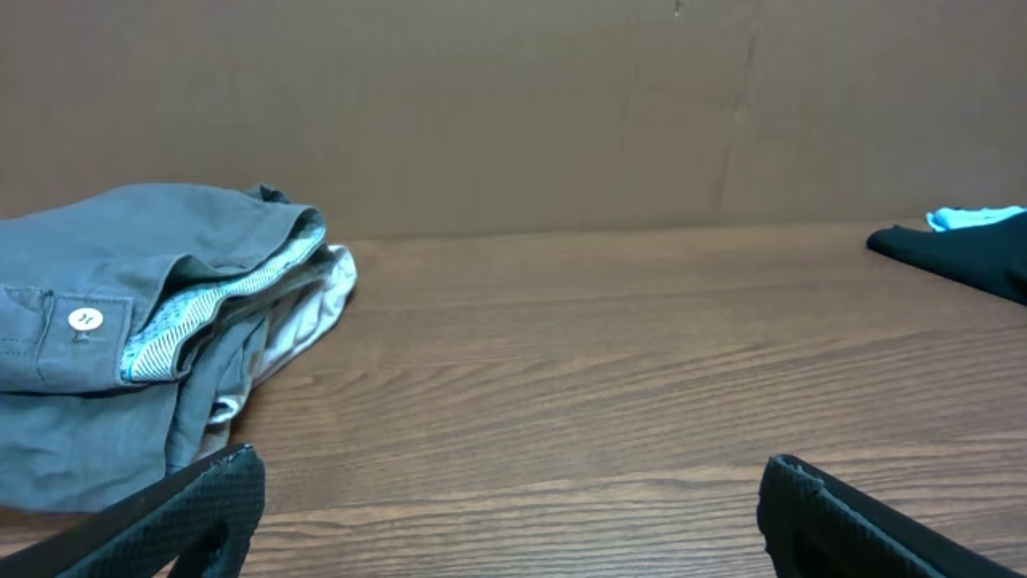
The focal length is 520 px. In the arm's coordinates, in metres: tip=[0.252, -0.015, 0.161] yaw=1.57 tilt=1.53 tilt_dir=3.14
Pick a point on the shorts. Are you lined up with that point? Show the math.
Shorts: pixel (130, 336)
Spot straight below the gripper: below the picture
Gap right in the picture: about -0.209 m
Gap up in the picture: about 0.169 m
Picture right, in the arm's axes = (cos(yaw), sin(yaw)) = (cos(1.57), sin(1.57)) = (0.001, 1.000)
Picture up, in the arm's axes = (-sin(yaw), cos(yaw)) = (-1.000, 0.001)
Move = gap right * picture right + gap up * picture up = -0.209 * (0.001, 1.000) + 0.169 * (-1.000, 0.001) = (-0.169, -0.209) m
Goal = tip + move = (0.252, -0.015) + (-0.169, -0.209) = (0.083, -0.224) m
Distance to move = sqrt((-0.169)^2 + (-0.209)^2) = 0.269 m
Lined up (within 0.02 m)? 0.269 >= 0.02, so no
